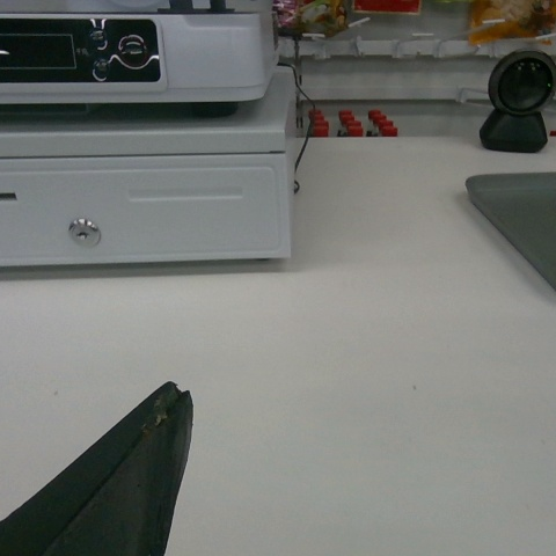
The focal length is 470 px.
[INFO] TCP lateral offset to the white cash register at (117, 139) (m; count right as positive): -0.150
